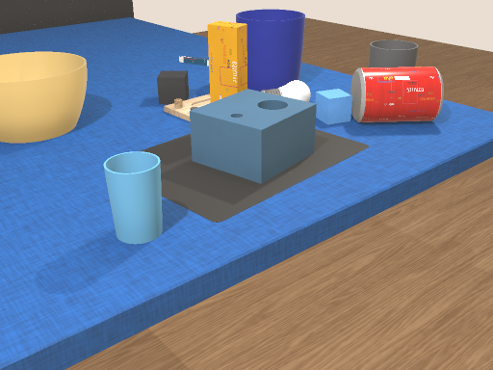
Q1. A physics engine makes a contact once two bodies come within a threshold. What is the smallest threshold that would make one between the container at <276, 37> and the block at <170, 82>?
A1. ~8.6 cm

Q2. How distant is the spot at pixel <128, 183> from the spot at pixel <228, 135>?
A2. ~17.1 cm

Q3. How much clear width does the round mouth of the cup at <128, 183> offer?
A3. ~4.5 cm

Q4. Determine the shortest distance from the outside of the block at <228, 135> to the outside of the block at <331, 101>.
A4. ~9.6 cm

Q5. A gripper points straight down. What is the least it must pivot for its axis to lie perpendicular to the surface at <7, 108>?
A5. ~77°

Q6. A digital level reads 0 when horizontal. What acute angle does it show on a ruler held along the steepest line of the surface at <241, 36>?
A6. ~90°

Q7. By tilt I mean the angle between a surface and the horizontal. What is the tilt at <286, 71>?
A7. ~85°

